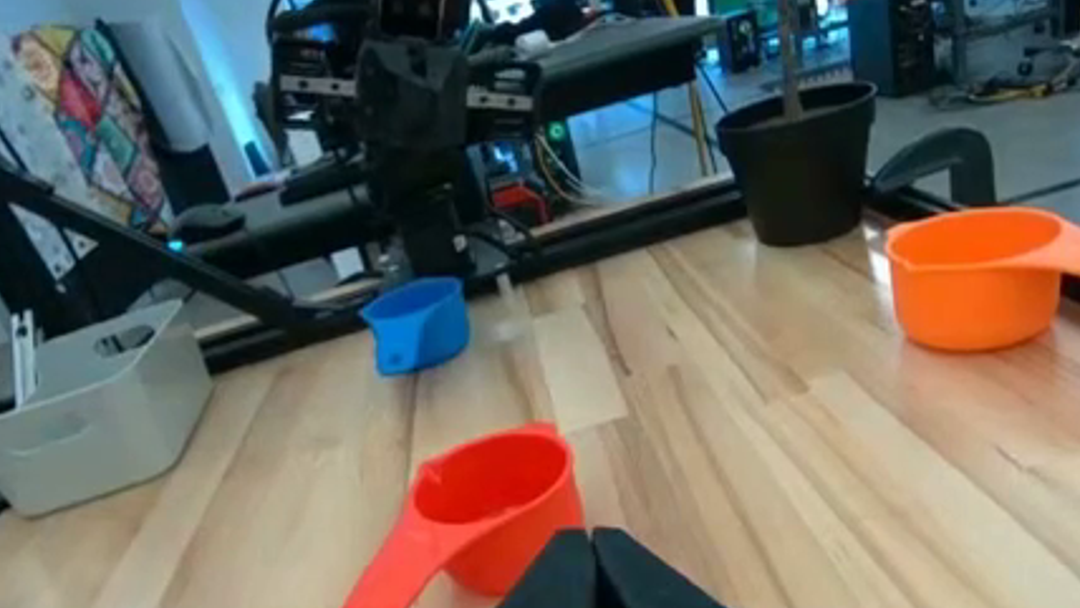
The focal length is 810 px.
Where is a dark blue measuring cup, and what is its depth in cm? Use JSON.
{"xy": [405, 324], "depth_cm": 59.8}
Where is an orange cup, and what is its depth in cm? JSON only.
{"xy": [975, 311], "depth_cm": 41.3}
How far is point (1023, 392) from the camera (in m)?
0.39
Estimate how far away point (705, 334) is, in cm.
54.6
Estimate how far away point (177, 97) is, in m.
5.49
